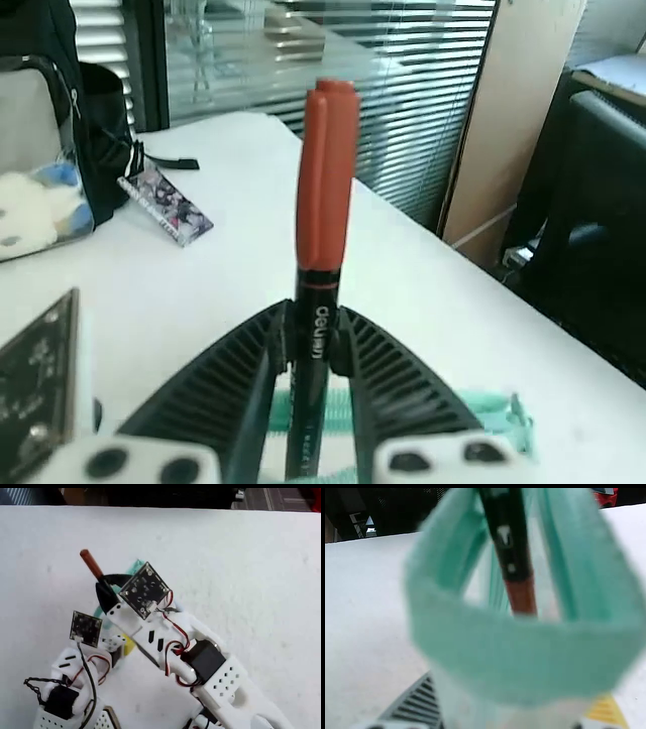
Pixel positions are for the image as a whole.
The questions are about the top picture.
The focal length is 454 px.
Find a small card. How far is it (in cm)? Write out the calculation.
Location: (165, 208)
Endpoints: (137, 174), (197, 236)
Size in the image = sqrt((197 - 137)^2 + (236 - 174)^2) = 86 px
Real size: about 9.0 cm
Depth = focal length * real size / size in the image = 454 * 9.0 / 86 = 47.5 cm
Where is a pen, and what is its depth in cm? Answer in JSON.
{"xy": [322, 242], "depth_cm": 12.1}
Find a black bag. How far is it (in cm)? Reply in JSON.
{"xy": [101, 100], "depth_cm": 41.8}
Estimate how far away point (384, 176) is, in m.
1.09
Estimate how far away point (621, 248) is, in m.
0.52
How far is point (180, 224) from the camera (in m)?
0.47
